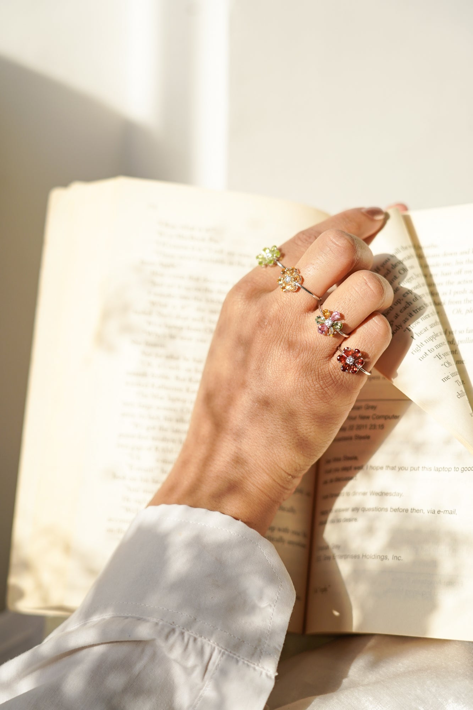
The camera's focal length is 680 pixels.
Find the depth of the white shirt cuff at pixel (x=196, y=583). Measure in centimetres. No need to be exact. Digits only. 30
